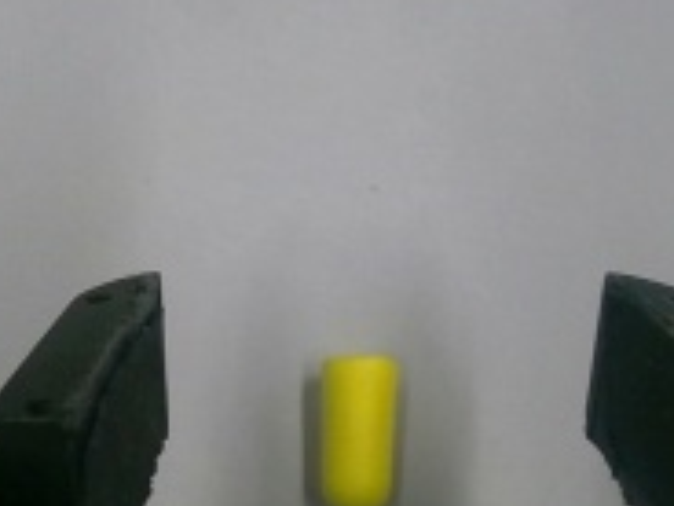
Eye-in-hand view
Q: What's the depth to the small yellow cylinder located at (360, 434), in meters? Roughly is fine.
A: The camera is 0.12 meters from the small yellow cylinder located at (360, 434).
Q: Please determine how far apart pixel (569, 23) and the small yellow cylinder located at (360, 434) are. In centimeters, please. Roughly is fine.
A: 10 centimeters
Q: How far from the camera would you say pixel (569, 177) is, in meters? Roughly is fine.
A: Roughly 0.16 meters.
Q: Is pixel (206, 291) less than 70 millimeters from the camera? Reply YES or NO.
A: NO
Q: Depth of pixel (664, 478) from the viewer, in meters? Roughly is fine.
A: 0.08 meters or so.
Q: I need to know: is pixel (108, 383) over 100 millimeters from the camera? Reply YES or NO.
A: NO
